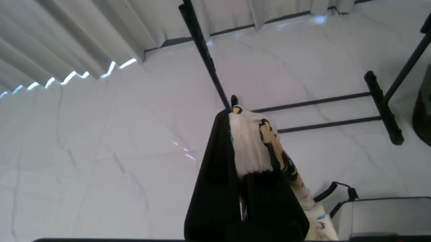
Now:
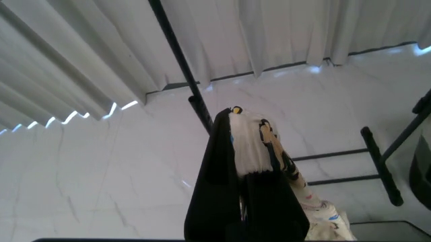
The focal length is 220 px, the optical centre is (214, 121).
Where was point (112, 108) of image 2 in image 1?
[110, 67]
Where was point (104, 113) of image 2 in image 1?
[103, 72]
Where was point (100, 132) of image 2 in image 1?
[99, 89]
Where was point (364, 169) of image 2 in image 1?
[366, 112]
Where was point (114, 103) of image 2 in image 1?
[113, 61]
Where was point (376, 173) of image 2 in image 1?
[378, 114]
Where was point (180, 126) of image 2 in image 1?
[178, 80]
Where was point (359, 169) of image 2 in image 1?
[361, 111]
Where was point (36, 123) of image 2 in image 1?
[36, 84]
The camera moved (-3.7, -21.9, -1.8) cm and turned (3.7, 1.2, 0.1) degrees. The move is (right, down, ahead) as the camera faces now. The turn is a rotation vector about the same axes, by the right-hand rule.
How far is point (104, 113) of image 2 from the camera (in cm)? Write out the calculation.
In image 1: (103, 72)
Lens distortion: small
With the camera's turn undone = (103, 72) rotated by (-3.7, -1.2, -0.1) degrees = (98, 86)
Shift in y = 86 − 113 = -27 px
Pixels from centre = 86 − 121 = -35 px
Depth = (focal length × move down − pixels from centre × move ahead) ÷ shift = (220 × (-21.9) − (-35) × (-1.8)) ÷ (-27) = (-4818 − 63) ÷ (-27) = -4881 ÷ (-27) = 180.8 cm
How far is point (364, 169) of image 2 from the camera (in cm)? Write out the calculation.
In image 1: (366, 112)
Lens distortion: small
With the camera's turn undone = (366, 112) rotated by (-3.7, -1.2, -0.1) degrees = (359, 126)
Shift in y = 126 − 169 = -43 px
Pixels from centre = 126 − 121 = 5 px
Depth = (focal length × move down − pixels from centre × move ahead) ÷ shift = (220 × (-21.9) − 5 × (-1.8)) ÷ (-43) = (-4818 − (-9)) ÷ (-43) = -4809 ÷ (-43) = 111.8 cm
